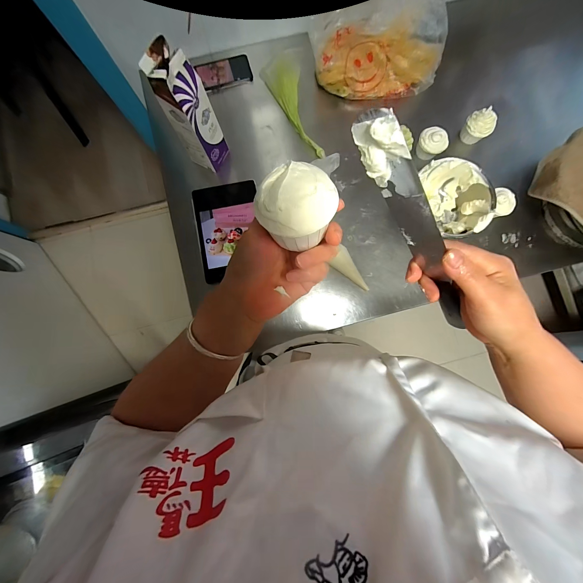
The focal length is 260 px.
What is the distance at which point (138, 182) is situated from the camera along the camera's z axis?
4.639ft

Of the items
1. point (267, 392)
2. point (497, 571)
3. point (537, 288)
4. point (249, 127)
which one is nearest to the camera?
point (497, 571)

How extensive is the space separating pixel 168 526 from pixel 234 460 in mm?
47

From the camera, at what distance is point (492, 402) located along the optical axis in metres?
0.223

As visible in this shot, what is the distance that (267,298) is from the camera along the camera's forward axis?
24.4 centimetres

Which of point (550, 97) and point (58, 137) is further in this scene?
point (58, 137)

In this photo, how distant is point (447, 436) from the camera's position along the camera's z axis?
0.624 ft

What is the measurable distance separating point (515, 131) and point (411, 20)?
3.251ft

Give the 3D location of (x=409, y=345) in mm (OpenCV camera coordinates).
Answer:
(512, 235, 1122)

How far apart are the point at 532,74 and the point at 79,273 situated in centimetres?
212.8

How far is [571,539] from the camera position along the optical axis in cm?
14.3

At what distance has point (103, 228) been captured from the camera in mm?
1299

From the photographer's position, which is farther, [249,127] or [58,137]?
[58,137]

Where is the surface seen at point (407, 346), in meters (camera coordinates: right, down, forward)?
(0.504, 0.238, 1.127)

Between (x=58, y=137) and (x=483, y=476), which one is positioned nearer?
(x=483, y=476)

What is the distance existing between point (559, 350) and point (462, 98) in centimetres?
152.9

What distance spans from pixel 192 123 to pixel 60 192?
3.984 ft

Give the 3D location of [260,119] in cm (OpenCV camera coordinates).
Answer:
(-11.6, -64.7, 97.6)

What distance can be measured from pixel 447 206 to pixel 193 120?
23.66 inches

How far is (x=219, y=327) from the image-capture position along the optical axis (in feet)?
0.808

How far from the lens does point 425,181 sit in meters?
0.606

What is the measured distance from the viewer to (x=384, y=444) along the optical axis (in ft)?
0.616

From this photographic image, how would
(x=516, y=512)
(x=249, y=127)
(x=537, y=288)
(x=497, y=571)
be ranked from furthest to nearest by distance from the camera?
(x=537, y=288) > (x=249, y=127) > (x=516, y=512) > (x=497, y=571)
